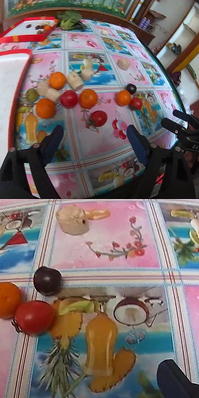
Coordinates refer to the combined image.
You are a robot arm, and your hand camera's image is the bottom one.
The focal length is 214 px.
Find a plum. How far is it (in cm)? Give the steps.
Location: (48, 279)
Edges: (32, 277), (62, 286)
Size in pixels = √((62 - 32)² + (286 - 277)²) = 31 px
Actual size ≈ 3.1 cm
Depth = focal length × actual size / size in pixels = 214 × 3.1 / 31 = 21.4 cm
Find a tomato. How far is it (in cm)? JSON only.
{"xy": [34, 317], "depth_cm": 17.9}
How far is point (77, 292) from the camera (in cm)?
21.6
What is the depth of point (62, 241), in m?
0.258
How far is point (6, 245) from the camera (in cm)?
27.1
